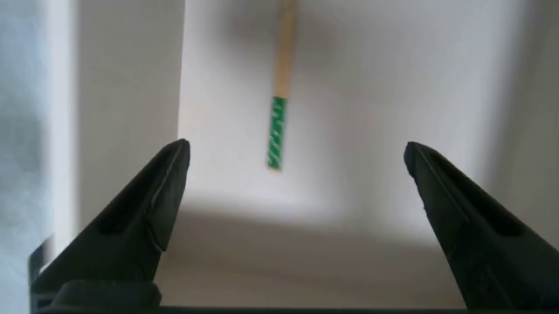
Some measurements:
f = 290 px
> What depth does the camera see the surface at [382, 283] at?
~0.298 metres
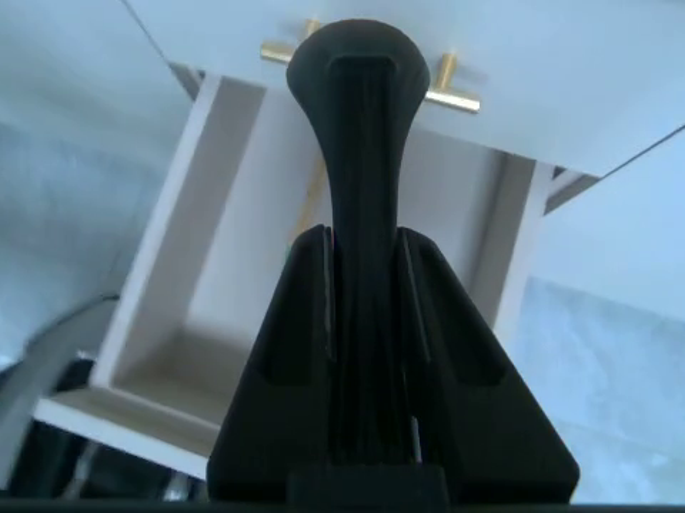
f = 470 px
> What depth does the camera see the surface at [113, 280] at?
~0.927 metres
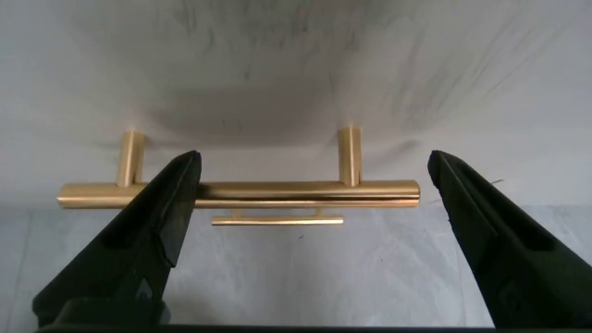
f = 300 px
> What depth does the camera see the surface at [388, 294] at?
~0.473 metres
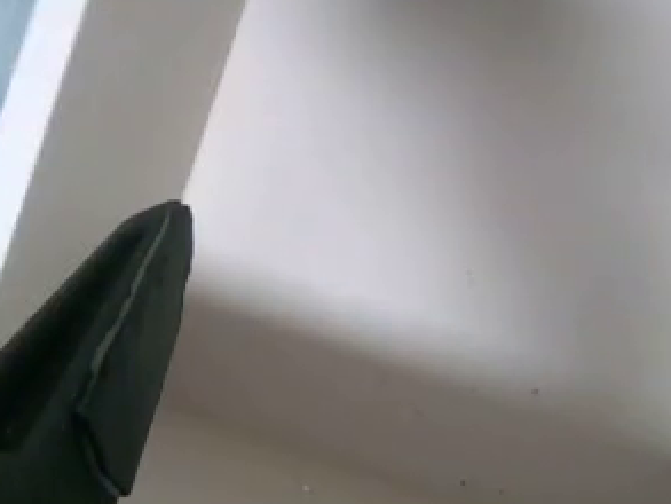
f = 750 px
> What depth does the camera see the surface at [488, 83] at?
~0.356 metres
